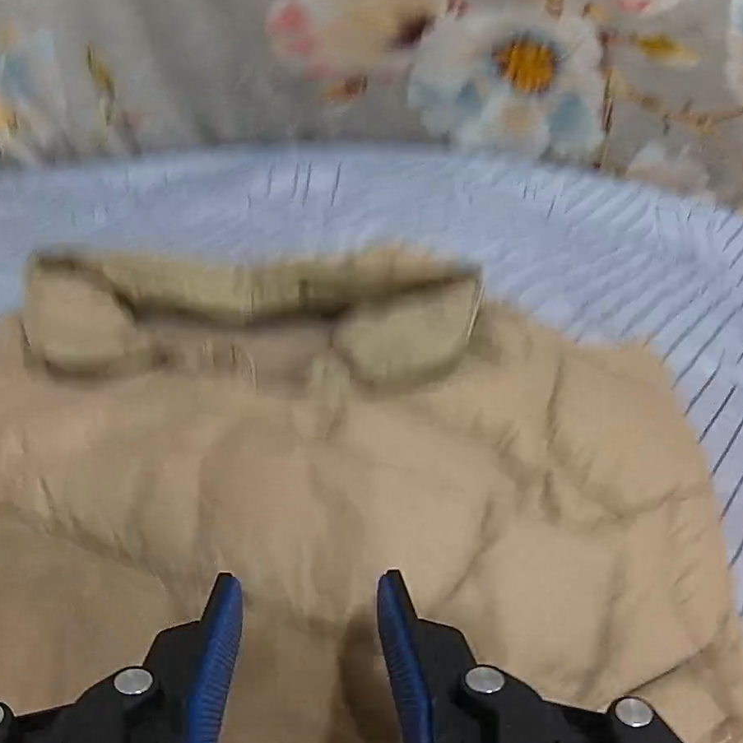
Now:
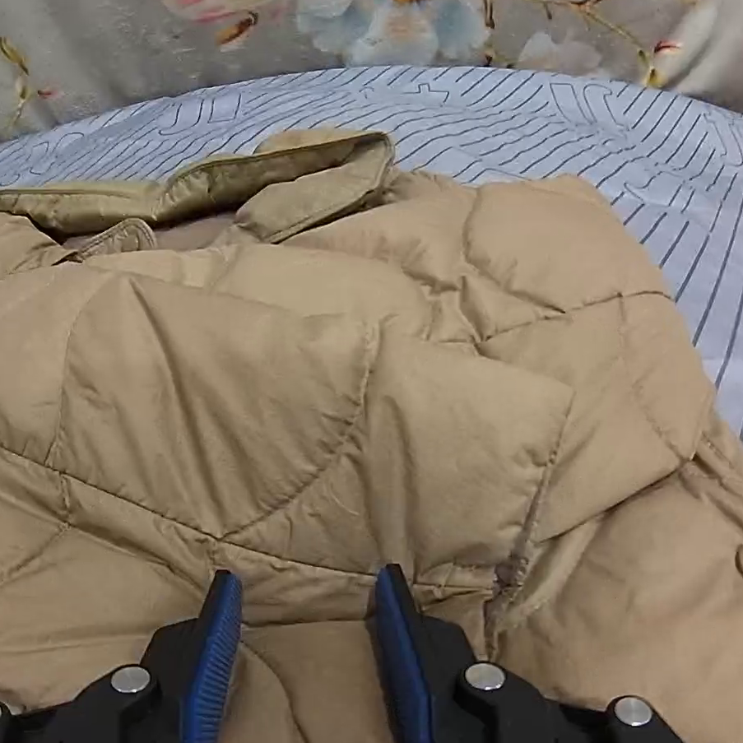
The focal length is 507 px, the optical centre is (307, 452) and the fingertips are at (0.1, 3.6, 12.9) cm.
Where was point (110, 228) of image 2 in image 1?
[199, 326]
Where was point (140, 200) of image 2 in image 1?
[228, 293]
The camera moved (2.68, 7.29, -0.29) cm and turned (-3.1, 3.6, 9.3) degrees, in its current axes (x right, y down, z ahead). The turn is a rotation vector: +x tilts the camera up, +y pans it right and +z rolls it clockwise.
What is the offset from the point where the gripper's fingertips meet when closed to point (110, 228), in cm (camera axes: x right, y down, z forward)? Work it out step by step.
Match in image 1: (199, 326)
Lens distortion: too large to triangulate
Estimated depth ≈ 25.5 cm
Right of the camera ≈ -11.3 cm
Down from the camera ≈ -12.9 cm
Offset = (right, down, depth) − fingertips = (-11.3, -12.9, 25.5) − (0.1, 3.6, 12.9) = (-11.4, -16.5, 12.6) cm
If I closed now, would that point be between the fingertips? no
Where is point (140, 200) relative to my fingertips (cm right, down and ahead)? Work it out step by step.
Match in image 1: (228, 293)
Lens distortion: too large to triangulate
Estimated depth ≈ 26.6 cm
Right of the camera ≈ -10.0 cm
Down from the camera ≈ -15.1 cm
Offset = (right, down, depth) − fingertips = (-10.0, -15.1, 26.6) − (0.1, 3.6, 12.9) = (-10.1, -18.7, 13.7) cm
If I closed now, would that point be between the fingertips? no
